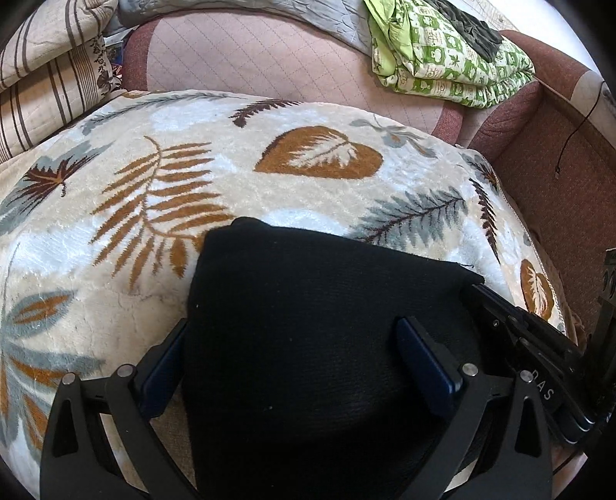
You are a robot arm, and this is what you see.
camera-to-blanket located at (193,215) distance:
0.150 meters
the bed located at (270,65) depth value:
0.329 meters
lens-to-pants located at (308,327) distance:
0.096 meters
